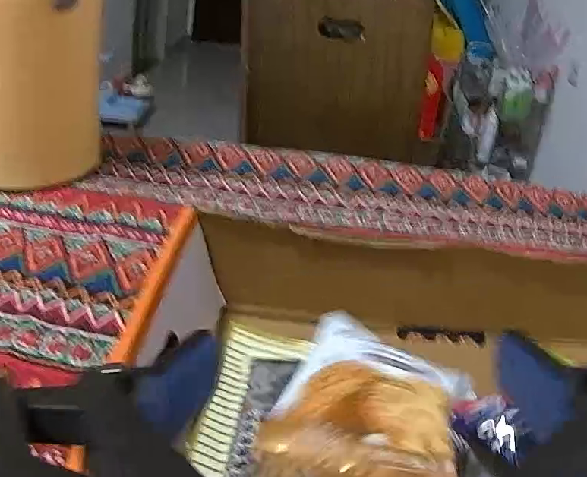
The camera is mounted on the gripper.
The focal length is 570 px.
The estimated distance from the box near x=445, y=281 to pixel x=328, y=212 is 18.1 cm.
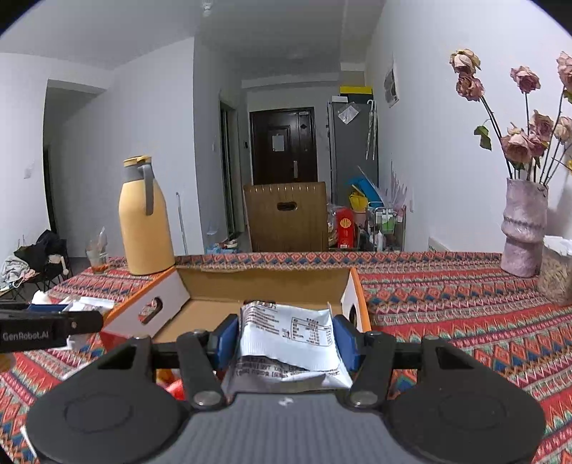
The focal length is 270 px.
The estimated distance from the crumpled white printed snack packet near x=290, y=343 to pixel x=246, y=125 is 493.7 cm.
